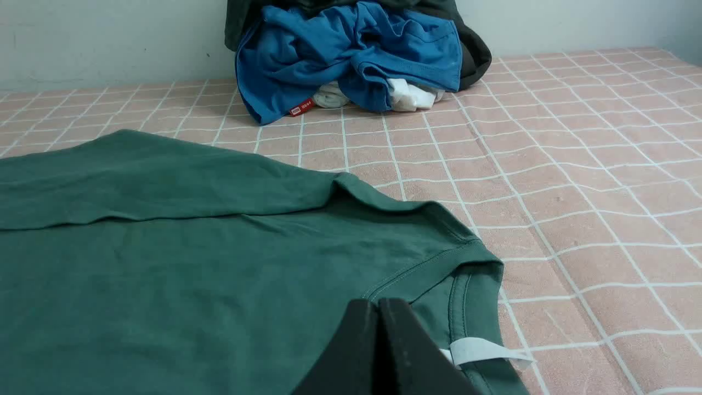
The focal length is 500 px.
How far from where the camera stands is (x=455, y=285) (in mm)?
346

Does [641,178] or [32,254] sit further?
[641,178]

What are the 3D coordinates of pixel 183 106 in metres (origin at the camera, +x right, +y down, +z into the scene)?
(-0.232, -0.130, 0.651)

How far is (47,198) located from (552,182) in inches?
18.09

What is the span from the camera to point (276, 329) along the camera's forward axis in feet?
1.051

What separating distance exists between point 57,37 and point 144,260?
1.640 ft

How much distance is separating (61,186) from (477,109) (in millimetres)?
448

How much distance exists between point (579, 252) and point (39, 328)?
1.246ft

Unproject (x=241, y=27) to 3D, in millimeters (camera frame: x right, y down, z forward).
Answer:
(-142, -212, 589)

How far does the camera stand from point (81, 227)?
424 mm

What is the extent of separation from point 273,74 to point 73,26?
0.338 meters

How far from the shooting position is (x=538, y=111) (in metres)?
0.583

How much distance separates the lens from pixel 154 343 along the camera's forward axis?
1.035 ft

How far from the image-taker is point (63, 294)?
0.357 m

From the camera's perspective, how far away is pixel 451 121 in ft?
1.882

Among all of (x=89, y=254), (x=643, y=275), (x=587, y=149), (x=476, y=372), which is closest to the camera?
(x=476, y=372)

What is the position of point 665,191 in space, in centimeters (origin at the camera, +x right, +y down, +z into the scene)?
(26.2, -1.3, 43.2)

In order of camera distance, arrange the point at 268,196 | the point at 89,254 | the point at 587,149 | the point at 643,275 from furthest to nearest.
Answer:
the point at 587,149, the point at 268,196, the point at 89,254, the point at 643,275

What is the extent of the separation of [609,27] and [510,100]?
264 millimetres

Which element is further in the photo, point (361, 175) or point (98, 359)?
point (361, 175)

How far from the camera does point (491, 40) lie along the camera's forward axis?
745mm

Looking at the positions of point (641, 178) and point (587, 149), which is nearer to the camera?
point (641, 178)

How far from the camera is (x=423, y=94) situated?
1.941ft
